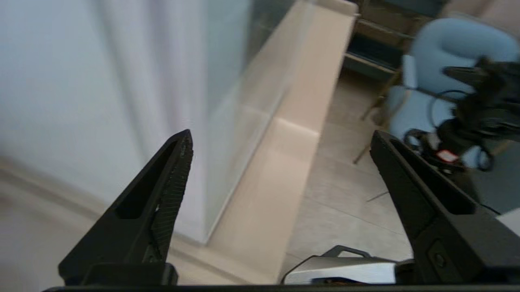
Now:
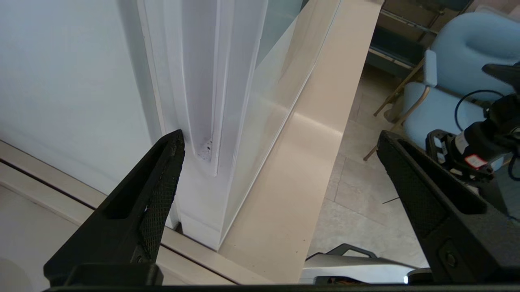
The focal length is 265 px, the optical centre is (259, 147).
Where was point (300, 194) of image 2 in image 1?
[281, 192]
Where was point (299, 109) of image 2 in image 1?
[282, 114]
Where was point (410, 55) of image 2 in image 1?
[392, 60]
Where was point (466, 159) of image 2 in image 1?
[438, 154]
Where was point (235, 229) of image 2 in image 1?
[222, 226]
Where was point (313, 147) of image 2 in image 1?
[293, 149]
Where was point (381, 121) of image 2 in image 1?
[368, 124]
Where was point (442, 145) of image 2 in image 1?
[418, 143]
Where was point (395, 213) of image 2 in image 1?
[387, 213]
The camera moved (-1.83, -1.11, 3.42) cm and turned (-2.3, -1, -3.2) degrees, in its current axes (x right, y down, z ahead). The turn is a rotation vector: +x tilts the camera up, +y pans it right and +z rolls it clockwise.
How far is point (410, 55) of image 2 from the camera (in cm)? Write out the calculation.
In image 1: (392, 60)
Lens distortion: small
With the camera's turn undone = (392, 60) rotated by (2.3, 1, 3.2) degrees = (405, 55)
Shift in x = 405 − 410 = -5 px, too small to triangulate
Depth by eye ≈ 175.2 cm
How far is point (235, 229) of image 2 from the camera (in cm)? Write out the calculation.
In image 1: (222, 226)
Lens distortion: small
With the camera's turn undone = (222, 226) rotated by (2.3, 1, 3.2) degrees = (223, 212)
Shift in y = 212 − 229 = -17 px
Pixels from centre = 212 − 147 = 65 px
Depth = (focal length × move down − pixels from centre × move ahead) ÷ shift = (265 × (-1.11) − 65 × 3.42) ÷ (-17) = (-294.15 − 222.3) ÷ (-17) = -516.45 ÷ (-17) = 30.4 cm
